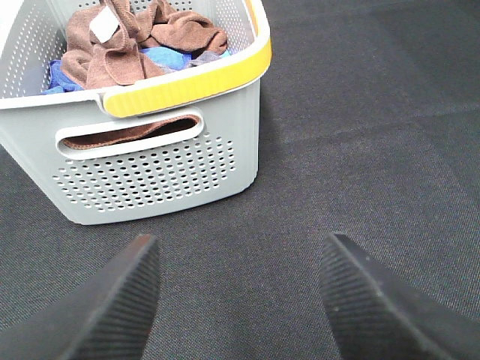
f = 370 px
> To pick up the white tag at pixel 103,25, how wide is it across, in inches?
The breadth of the white tag at pixel 103,25 is about 1.3 in.
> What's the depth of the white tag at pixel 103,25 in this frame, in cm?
The white tag at pixel 103,25 sits 42.2 cm from the camera.
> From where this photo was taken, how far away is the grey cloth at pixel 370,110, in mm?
From the lens, the grey cloth at pixel 370,110 is about 504 mm away.
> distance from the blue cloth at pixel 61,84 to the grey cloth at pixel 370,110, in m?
The blue cloth at pixel 61,84 and the grey cloth at pixel 370,110 sit about 0.406 m from each other.
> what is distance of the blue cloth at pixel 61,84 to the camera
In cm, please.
From where the picture was taken, the blue cloth at pixel 61,84 is about 47.2 cm away.
